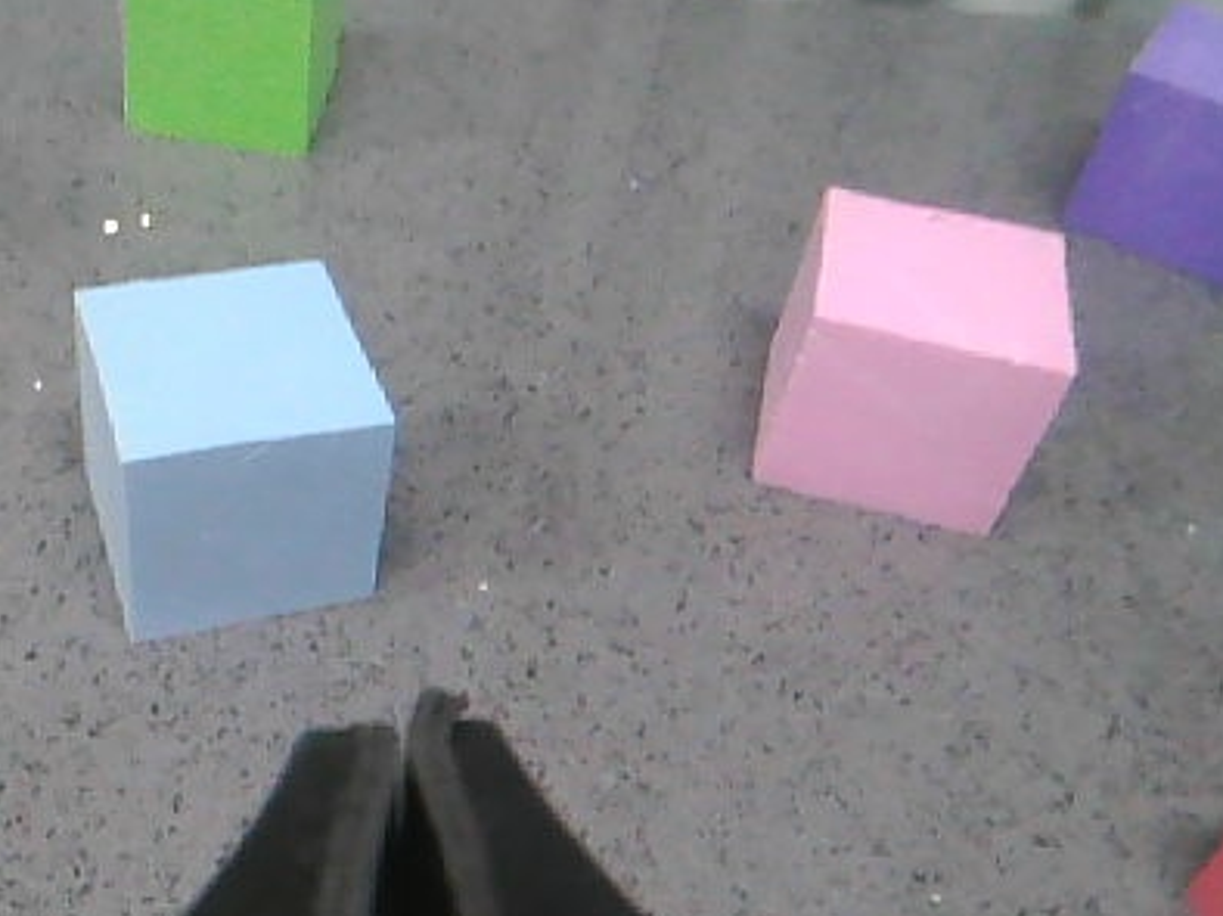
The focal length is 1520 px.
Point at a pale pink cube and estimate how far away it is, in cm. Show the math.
Pixel: (923, 367)
Endpoints: (888, 510), (958, 211)
Apparent span = sqrt((958 - 888)^2 + (510 - 211)^2) = 307 px
Actual span: about 8.1 cm
Depth = focal length * actual span / apparent span = 1520 * 8.1 / 307 = 40.1 cm
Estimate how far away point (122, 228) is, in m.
0.47
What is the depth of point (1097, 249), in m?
0.50
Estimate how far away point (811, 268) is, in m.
0.40
